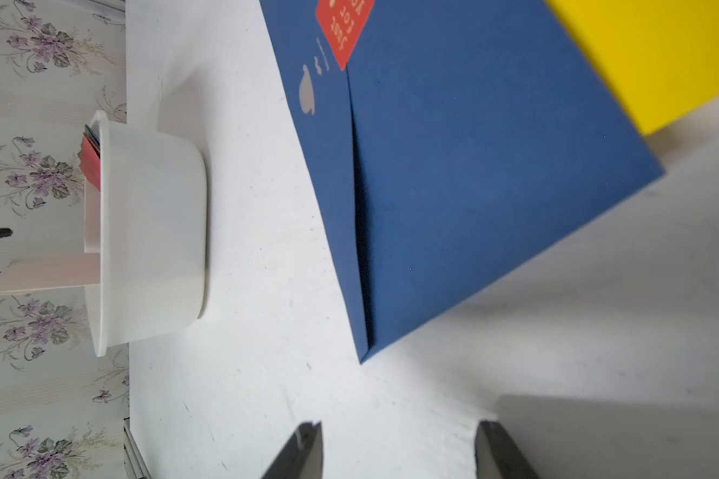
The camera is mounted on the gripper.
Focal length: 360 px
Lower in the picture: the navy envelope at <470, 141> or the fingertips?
The fingertips
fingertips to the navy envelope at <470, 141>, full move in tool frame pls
1.9 cm right, 6.7 cm up, 2.9 cm forward
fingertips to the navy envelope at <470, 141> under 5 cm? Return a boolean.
False
